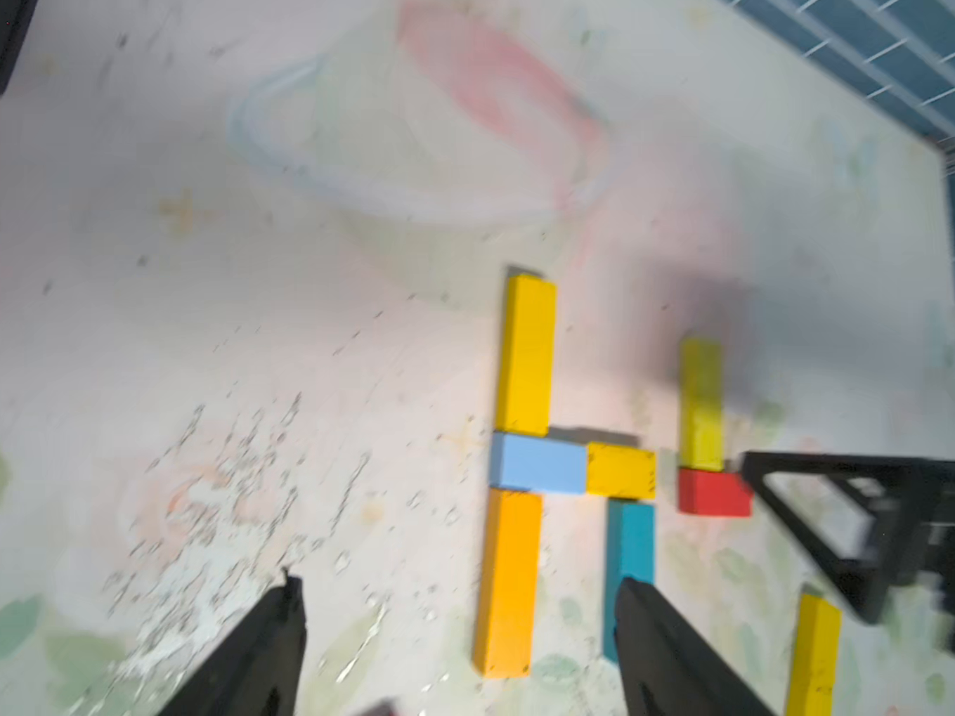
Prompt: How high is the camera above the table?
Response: about 25.8 centimetres

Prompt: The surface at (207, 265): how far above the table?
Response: about 0.0 centimetres

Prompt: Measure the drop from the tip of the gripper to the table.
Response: about 16.5 centimetres

